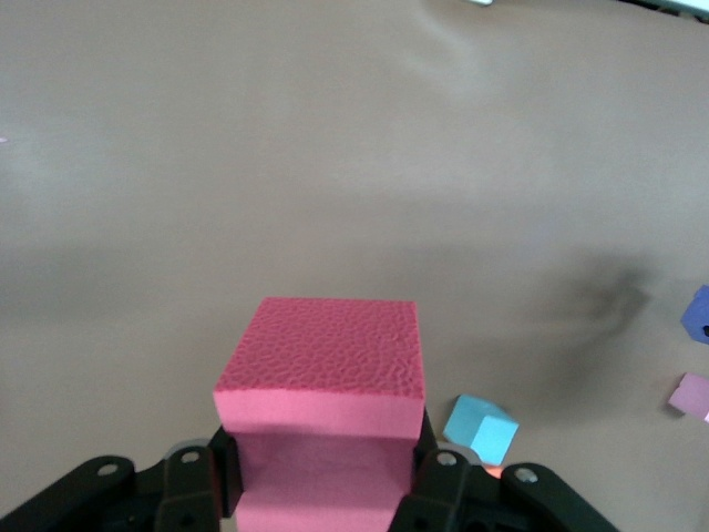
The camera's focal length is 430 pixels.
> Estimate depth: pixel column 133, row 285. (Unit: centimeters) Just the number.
44.3
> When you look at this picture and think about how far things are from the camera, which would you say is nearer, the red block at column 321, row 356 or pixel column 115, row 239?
red block at column 321, row 356
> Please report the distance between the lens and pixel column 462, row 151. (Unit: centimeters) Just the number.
52.5
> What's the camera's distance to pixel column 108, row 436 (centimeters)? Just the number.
46.5
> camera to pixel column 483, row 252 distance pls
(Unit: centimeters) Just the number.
56.1
